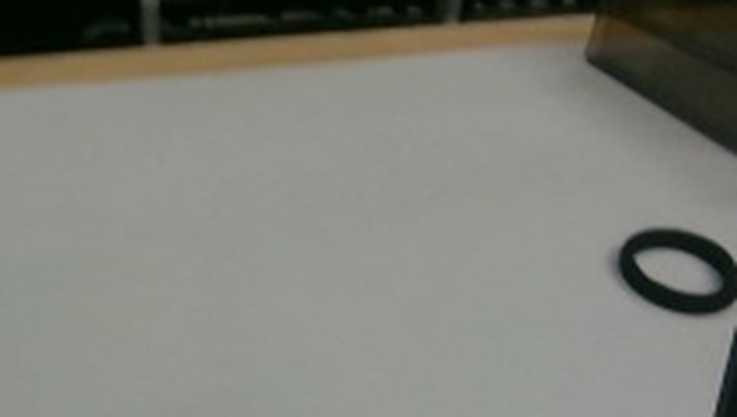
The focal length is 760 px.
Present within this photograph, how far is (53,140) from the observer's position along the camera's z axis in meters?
0.364

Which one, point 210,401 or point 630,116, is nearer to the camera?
point 210,401

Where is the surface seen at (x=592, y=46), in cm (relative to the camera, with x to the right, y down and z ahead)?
(13.6, -9.8, 50.1)

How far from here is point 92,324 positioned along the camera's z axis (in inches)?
10.12

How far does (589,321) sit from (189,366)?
148 millimetres

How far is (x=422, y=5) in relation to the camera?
238.3cm

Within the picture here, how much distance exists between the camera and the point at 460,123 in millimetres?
420

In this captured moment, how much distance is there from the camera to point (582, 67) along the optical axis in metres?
0.498

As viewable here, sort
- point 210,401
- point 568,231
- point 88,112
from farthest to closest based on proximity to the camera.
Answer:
point 88,112 > point 568,231 > point 210,401

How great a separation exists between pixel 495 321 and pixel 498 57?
260mm

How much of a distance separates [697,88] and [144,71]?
322 mm

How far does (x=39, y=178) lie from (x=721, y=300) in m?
0.290

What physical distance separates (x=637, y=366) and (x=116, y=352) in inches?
7.12

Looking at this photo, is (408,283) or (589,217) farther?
(589,217)

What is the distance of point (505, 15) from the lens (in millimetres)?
2563

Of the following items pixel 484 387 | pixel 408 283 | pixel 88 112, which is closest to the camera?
pixel 484 387

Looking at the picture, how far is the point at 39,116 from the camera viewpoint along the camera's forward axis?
0.385 meters

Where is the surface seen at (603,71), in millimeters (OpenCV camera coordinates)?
(141, -82, 495)

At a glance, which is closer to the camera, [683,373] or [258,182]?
[683,373]

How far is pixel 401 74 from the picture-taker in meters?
0.466

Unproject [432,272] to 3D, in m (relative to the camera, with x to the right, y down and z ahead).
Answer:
(0.024, 0.026, 0.304)

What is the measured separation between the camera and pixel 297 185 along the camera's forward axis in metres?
0.350

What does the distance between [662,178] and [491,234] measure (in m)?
0.107
